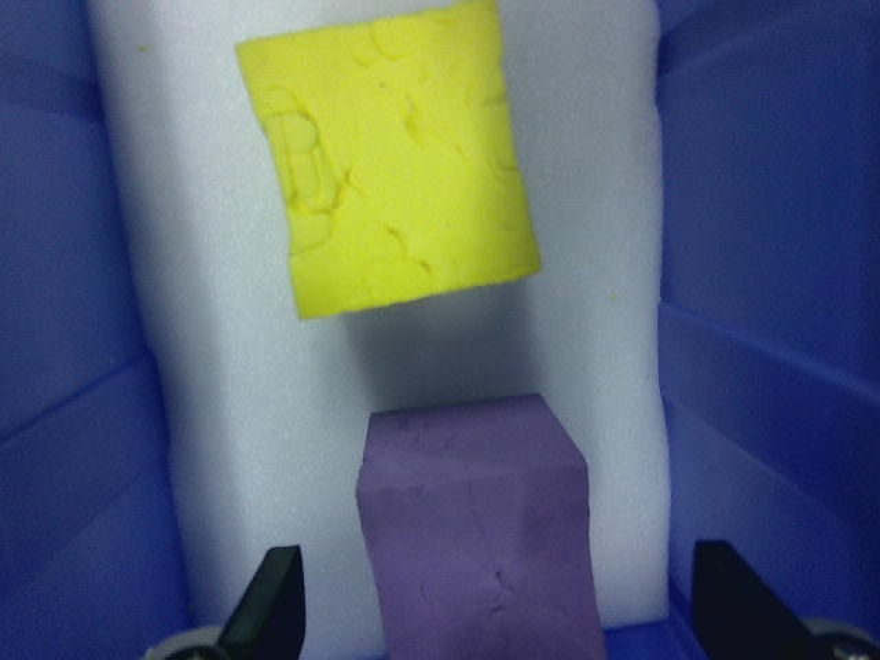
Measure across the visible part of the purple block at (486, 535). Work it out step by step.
Real span ≈ 5.6 cm
Edge pixels: (367, 547), (588, 525)
Span in pixels = √((588 - 367)² + (547 - 525)²) = 222 px
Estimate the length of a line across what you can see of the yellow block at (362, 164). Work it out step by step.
Real span ≈ 5.3 cm
Edge pixels: (279, 180), (512, 137)
Span in pixels = √((512 - 279)² + (180 - 137)²) = 237 px
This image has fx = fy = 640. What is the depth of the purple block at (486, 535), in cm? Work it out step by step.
Distance = focal length · real span / span in pixels = 640 · 5.6 / 222 = 16.1 cm
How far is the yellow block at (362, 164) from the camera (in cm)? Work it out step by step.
Distance = focal length · real span / span in pixels = 640 · 5.3 / 237 = 14.3 cm
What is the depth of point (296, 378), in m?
0.208
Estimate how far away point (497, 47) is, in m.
0.139
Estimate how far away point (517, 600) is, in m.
0.166
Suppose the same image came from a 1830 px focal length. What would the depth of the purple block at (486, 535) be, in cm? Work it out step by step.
Distance = focal length · real span / span in pixels = 1830 · 5.6 / 222 = 46.2 cm
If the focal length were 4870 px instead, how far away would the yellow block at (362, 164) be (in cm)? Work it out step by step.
Distance = focal length · real span / span in pixels = 4870 · 5.3 / 237 = 108.9 cm
